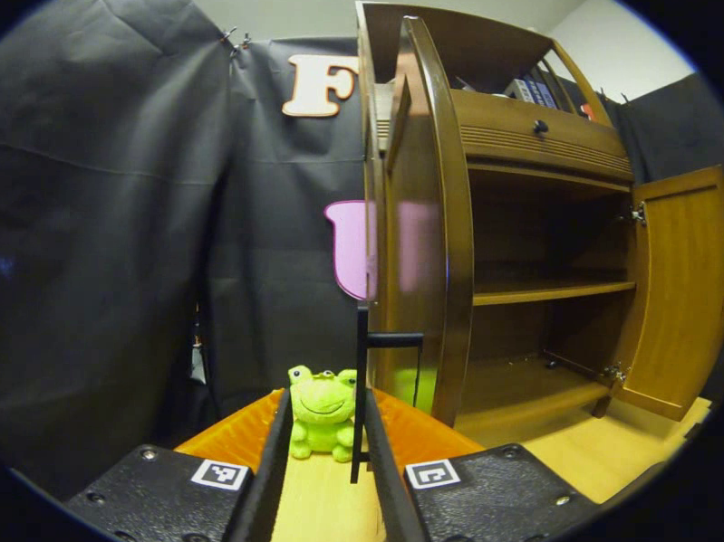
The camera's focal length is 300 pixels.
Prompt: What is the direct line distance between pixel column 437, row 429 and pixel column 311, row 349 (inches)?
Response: 25.2

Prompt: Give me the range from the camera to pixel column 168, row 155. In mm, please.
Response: 383

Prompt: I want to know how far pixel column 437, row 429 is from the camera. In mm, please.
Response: 98

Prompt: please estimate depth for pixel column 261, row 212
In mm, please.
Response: 661

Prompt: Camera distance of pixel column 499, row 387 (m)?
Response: 0.584

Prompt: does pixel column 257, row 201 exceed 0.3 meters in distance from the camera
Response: yep

